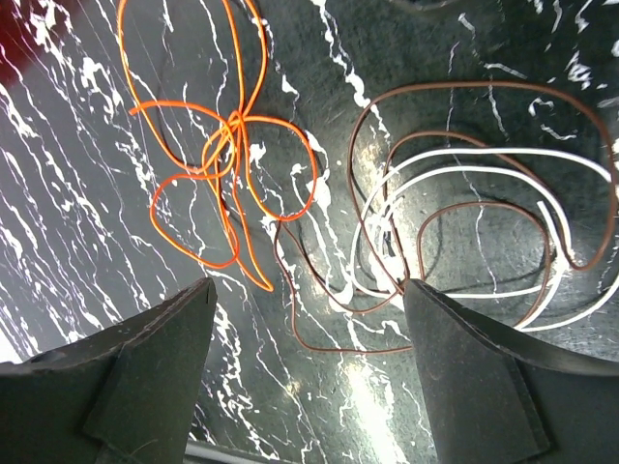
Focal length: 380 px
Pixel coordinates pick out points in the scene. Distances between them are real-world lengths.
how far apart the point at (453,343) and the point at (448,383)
about 1.2 centimetres
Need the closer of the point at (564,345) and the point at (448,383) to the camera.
the point at (448,383)
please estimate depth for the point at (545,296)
about 18.7 centimetres
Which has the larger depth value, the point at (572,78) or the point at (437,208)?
the point at (437,208)
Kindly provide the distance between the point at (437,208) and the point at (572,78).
about 7.8 centimetres
